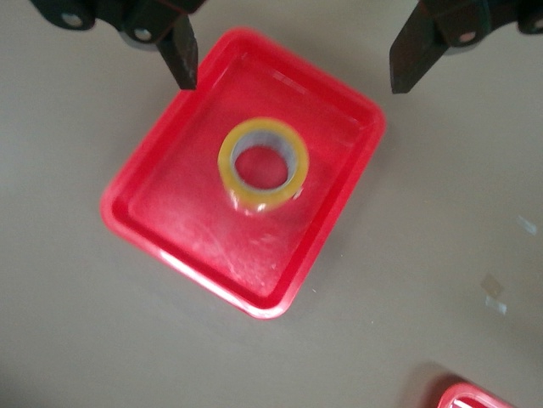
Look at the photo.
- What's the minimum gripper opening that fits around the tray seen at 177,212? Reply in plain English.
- About 10.4 inches, judging by the image.
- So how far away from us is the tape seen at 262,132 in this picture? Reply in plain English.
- 16.6 inches, roughly.
